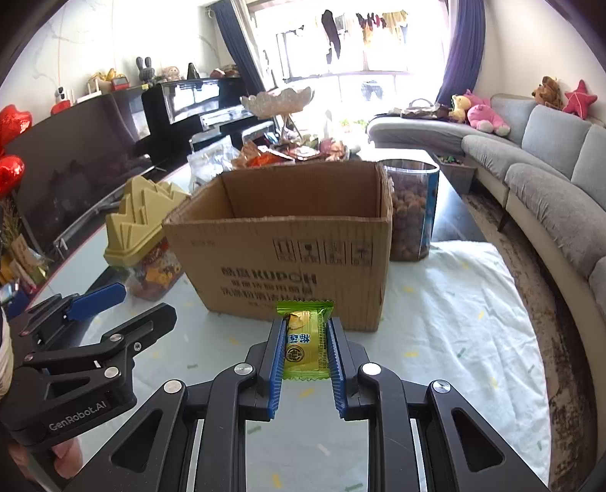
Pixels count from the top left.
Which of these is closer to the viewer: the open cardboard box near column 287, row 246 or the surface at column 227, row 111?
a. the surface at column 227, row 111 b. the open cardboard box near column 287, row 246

b. the open cardboard box near column 287, row 246

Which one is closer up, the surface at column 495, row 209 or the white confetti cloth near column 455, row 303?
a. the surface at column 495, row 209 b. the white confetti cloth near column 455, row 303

b. the white confetti cloth near column 455, row 303

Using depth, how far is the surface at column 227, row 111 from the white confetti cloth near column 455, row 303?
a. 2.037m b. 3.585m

a. 2.037m

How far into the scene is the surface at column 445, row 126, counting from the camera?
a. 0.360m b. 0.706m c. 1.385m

c. 1.385m

